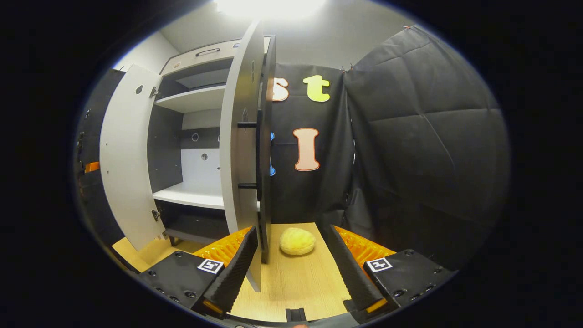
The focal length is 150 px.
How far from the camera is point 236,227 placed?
16.6 centimetres

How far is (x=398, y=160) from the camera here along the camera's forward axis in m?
0.48

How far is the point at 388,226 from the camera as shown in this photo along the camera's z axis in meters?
0.52

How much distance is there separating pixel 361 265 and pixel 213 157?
69.9cm

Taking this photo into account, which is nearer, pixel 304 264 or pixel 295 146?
pixel 304 264

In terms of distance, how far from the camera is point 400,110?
0.43 meters

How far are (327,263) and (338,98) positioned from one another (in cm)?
104.4

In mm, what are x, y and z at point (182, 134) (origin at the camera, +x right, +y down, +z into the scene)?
(-554, -187, 574)

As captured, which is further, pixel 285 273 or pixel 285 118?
pixel 285 118

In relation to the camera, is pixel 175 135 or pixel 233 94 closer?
pixel 233 94

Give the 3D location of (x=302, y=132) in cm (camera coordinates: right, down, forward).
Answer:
(6.2, -23.5, 84.4)

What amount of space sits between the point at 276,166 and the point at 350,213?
1.807 ft

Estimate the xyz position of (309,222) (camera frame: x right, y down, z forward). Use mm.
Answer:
(117, 411, 895)

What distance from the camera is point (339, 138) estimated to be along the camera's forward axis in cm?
85.6

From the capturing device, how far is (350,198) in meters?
0.83

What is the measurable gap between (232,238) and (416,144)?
586mm

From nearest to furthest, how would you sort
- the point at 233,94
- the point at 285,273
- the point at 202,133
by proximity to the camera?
the point at 233,94
the point at 285,273
the point at 202,133

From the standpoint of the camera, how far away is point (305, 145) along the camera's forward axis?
851 mm

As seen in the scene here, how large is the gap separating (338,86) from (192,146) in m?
1.00

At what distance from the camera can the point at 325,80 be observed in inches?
33.47

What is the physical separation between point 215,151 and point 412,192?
2.805ft

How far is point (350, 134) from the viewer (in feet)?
2.77

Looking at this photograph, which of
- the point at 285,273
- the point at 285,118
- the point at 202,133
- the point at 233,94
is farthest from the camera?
the point at 285,118
